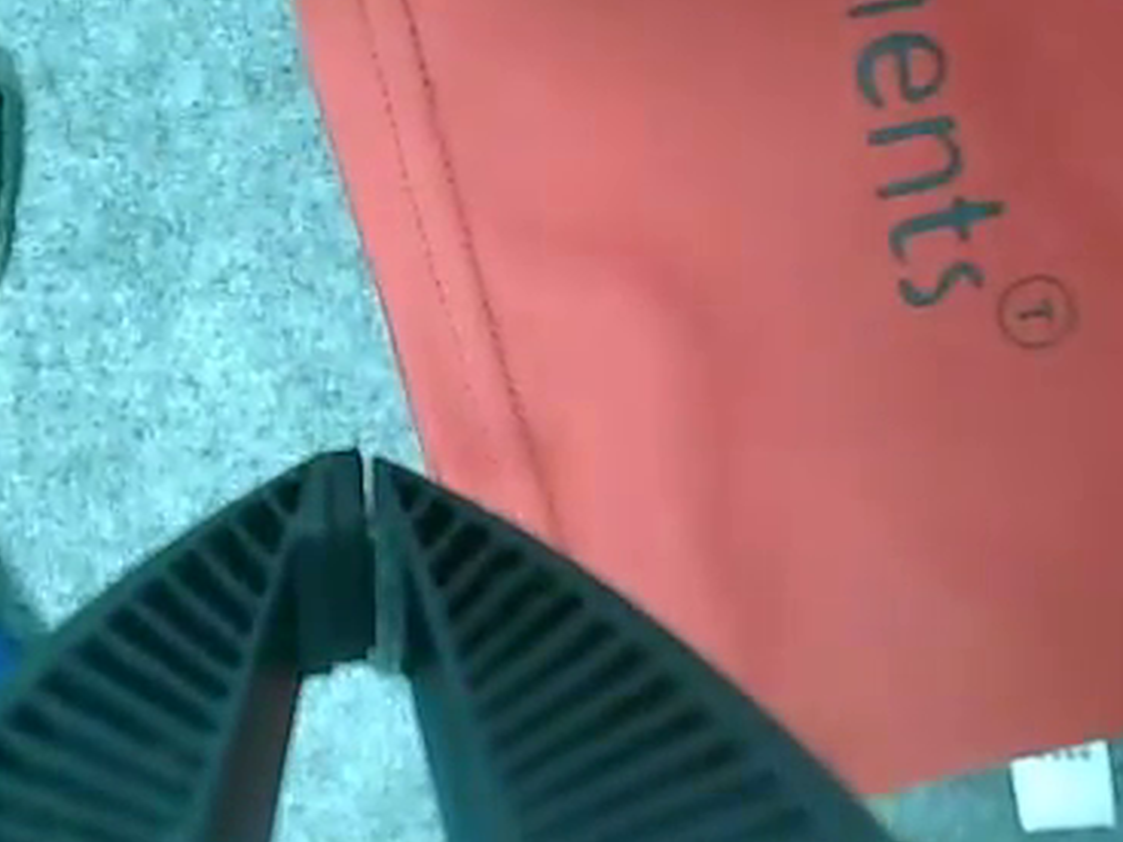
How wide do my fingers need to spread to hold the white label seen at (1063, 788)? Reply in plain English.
From the image, the width of the white label seen at (1063, 788) is estimated at 0.016 meters.
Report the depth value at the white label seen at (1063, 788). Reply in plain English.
The range from the camera to the white label seen at (1063, 788) is 0.234 meters.
